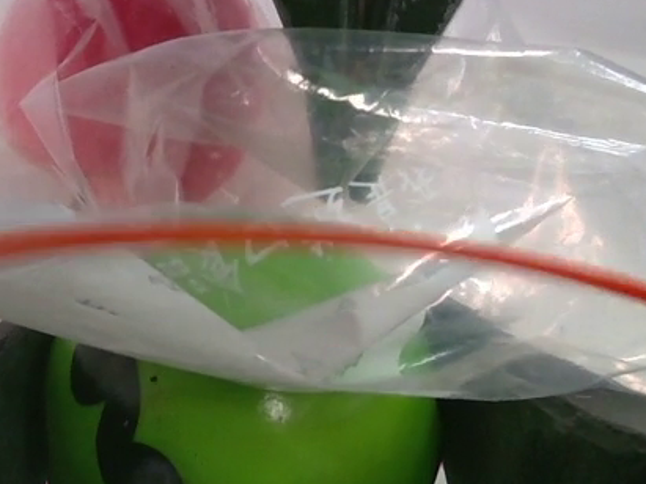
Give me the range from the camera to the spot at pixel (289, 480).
Around 9.2 cm
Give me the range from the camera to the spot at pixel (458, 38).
Around 25.2 cm
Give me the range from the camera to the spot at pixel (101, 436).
Around 9.5 cm
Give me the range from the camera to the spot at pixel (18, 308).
Around 9.3 cm
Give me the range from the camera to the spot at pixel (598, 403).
Around 8.7 cm
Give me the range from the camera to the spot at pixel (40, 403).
Around 11.6 cm
